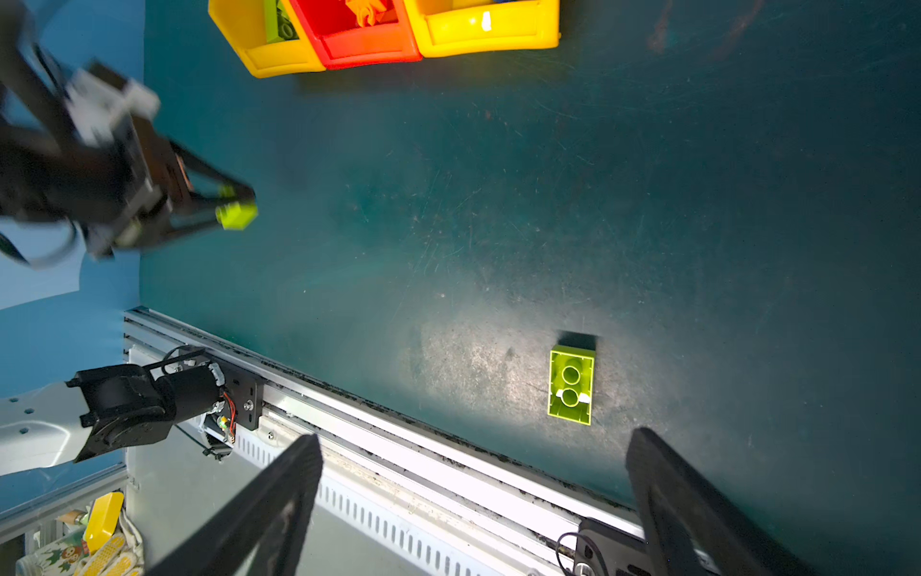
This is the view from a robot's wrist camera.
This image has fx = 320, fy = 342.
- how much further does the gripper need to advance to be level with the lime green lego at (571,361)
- Around 0.127 meters.
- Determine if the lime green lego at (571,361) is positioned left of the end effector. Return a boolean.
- False
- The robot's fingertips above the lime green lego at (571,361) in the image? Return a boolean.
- False.
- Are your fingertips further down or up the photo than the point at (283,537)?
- Up.
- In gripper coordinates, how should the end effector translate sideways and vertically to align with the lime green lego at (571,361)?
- Right: 0.085 meters, down: 0.084 meters.
